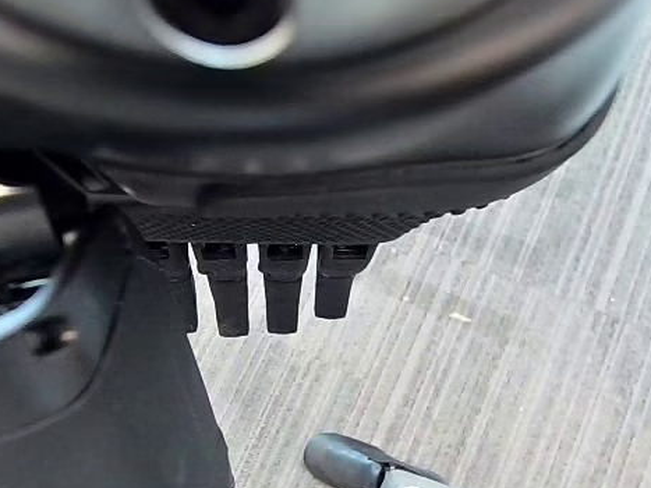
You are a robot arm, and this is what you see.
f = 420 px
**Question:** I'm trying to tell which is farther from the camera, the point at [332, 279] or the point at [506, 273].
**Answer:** The point at [506, 273] is more distant.

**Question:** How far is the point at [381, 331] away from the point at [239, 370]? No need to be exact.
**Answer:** Looks like 9 inches.

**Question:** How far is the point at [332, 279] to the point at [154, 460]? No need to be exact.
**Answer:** Roughly 4 inches.

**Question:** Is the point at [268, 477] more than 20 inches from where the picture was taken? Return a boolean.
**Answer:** true

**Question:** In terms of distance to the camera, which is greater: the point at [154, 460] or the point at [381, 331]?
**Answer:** The point at [381, 331] sits farther back.

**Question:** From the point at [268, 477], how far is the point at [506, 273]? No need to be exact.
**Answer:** Roughly 19 inches.

